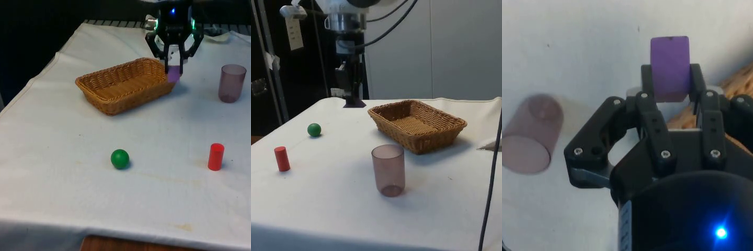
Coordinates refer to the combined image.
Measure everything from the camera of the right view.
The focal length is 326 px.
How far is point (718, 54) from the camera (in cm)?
39.9
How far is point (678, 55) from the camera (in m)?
0.213
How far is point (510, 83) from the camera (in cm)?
44.8
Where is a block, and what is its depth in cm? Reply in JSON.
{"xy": [670, 68], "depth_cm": 21.3}
